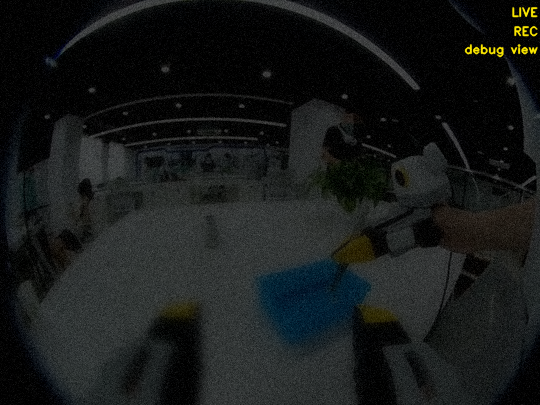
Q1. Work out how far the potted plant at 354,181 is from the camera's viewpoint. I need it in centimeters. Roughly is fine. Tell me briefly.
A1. The camera is 68 cm from the potted plant at 354,181.

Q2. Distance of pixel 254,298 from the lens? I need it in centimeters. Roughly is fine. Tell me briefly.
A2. Roughly 31 cm from the viewpoint.

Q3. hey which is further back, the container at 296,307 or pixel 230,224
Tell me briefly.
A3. Pixel 230,224 is the farther one.

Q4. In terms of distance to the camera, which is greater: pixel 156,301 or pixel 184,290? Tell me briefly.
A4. Farther: pixel 184,290

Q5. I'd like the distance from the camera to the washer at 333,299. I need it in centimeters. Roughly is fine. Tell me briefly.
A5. Roughly 30 cm.

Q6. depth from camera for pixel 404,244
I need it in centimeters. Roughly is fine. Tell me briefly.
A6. About 16 cm from the camera.

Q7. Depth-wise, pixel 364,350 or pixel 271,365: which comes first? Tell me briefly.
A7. Pixel 364,350 is closer.

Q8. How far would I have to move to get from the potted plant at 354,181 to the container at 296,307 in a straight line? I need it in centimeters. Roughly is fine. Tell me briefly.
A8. 58 cm

